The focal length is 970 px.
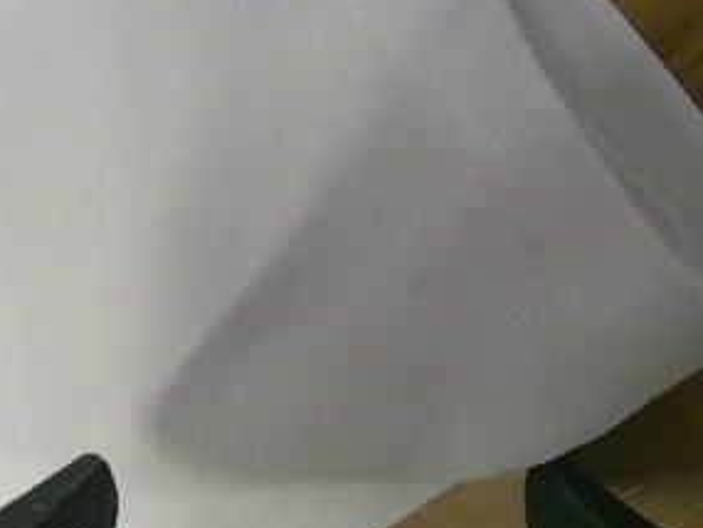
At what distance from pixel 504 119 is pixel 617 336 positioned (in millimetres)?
34

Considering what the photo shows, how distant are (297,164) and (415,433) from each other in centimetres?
4.6

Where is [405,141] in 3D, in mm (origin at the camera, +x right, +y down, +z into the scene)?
(7, -16, 127)

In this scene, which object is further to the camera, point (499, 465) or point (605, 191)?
point (499, 465)

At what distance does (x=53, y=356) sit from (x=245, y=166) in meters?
0.057

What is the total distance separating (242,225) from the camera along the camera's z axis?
14.2cm

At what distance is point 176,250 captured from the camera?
14.8 cm

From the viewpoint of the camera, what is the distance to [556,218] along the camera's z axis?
125 millimetres

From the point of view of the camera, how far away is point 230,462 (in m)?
0.167

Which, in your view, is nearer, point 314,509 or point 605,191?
point 605,191

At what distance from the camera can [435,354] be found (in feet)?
0.465

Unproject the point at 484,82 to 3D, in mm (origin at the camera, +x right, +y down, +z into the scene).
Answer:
(16, -22, 120)

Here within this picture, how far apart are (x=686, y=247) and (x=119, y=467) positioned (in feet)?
0.357

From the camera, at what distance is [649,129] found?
11.6 cm

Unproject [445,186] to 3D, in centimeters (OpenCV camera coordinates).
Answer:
(1.2, -1.0, 12.8)

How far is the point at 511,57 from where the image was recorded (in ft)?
0.386

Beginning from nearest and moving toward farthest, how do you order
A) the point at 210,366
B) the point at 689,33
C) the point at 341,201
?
the point at 689,33
the point at 341,201
the point at 210,366

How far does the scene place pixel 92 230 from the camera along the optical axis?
5.99 inches

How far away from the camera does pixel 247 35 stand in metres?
0.127

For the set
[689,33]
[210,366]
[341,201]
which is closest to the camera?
[689,33]

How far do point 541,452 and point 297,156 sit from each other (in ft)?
0.187

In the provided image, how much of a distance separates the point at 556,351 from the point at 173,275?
0.059 metres

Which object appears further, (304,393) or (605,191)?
(304,393)
